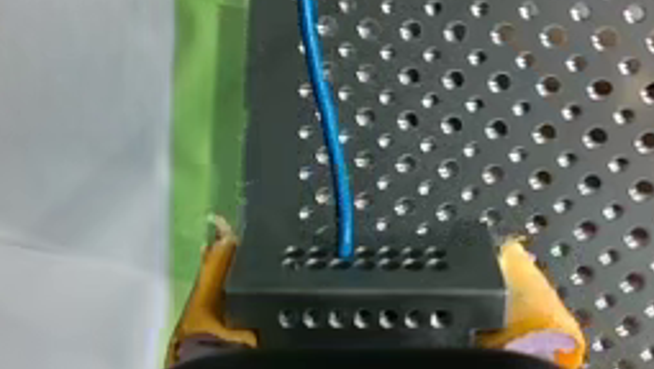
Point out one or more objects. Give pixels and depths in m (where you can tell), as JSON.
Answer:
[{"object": "blue cable", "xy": [316, 55]}, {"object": "black connector", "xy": [365, 283], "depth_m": 0.111}]

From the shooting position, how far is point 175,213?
16.03 inches

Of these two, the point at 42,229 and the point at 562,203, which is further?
the point at 42,229

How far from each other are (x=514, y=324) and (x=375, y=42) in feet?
0.802

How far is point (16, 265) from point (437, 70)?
29.2 cm

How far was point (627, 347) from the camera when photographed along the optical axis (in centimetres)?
33.2

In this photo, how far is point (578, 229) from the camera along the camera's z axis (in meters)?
0.329

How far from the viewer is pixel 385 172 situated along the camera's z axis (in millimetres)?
355

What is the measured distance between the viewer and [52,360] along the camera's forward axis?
1.554 ft

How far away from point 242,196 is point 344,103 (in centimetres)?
7.5

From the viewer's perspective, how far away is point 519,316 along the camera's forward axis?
0.112 meters

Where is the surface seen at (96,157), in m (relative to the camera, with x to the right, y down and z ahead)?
(-0.126, -0.015, 0.426)

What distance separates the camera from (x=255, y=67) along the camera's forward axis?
14.47 inches

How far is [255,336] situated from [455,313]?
0.095ft

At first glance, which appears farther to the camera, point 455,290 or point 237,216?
point 237,216

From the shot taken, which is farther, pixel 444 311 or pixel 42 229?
pixel 42 229

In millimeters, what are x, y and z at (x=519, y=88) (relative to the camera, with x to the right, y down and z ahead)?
(81, -41, 322)

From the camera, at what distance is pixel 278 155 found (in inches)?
14.75
